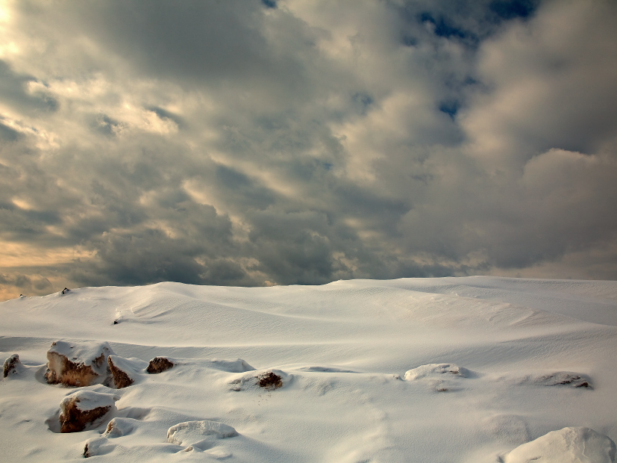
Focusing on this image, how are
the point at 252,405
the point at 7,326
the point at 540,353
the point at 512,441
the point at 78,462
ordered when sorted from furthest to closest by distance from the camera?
the point at 7,326
the point at 540,353
the point at 252,405
the point at 512,441
the point at 78,462

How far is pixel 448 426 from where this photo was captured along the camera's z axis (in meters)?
5.12

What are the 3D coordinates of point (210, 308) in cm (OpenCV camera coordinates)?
(-366, 288, 1418)

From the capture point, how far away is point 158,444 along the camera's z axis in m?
4.36

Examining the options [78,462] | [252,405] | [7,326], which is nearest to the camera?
[78,462]

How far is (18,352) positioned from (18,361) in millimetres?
5202

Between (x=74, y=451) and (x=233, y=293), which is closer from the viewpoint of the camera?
(x=74, y=451)

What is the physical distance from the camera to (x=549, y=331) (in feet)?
30.3

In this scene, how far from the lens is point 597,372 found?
6.89 meters

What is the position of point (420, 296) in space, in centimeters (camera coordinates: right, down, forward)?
(398, 234, 1346)

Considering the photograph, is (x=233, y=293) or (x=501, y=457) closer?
(x=501, y=457)

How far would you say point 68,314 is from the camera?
1628 centimetres

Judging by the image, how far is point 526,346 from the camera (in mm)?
8528

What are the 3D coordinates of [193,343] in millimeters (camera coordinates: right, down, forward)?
(-3435, 3349, 11324)

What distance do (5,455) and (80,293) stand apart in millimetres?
16390

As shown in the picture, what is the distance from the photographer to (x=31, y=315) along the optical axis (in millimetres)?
16433

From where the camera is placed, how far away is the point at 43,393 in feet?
22.7

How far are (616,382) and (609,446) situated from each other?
322cm

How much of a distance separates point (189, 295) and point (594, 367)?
14.2 metres

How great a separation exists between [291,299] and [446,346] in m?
8.04

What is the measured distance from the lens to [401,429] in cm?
498

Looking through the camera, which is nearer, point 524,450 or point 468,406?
point 524,450

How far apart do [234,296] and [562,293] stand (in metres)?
13.3
